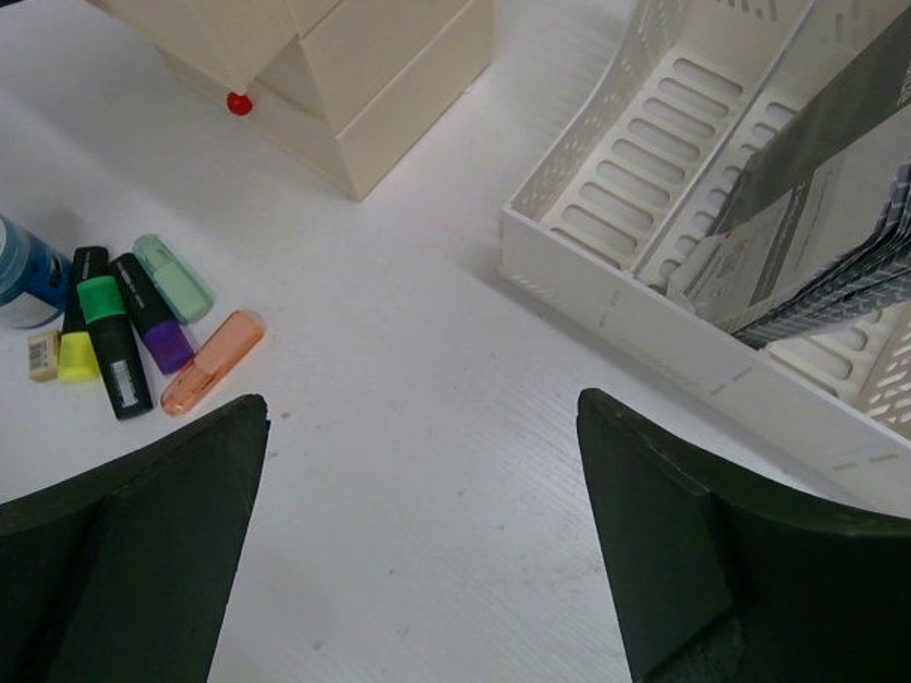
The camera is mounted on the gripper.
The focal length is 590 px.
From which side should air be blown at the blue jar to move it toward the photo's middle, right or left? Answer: Left
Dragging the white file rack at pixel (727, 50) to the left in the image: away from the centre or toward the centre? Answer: Toward the centre
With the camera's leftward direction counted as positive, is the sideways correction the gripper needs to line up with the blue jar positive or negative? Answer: Positive
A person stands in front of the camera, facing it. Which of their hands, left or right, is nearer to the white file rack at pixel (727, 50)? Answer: Left
